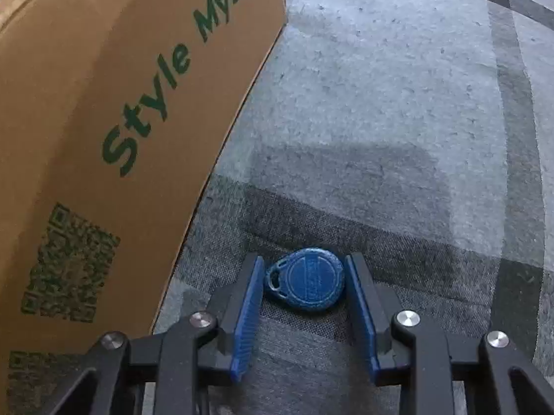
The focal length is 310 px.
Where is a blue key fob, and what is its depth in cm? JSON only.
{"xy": [305, 278], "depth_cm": 11.6}
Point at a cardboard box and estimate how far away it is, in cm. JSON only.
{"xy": [75, 141], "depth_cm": 6.1}
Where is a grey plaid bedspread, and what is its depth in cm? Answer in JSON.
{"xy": [456, 111], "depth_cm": 15.4}
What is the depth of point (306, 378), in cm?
10.3
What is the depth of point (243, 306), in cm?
8.8
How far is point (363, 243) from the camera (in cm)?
12.7
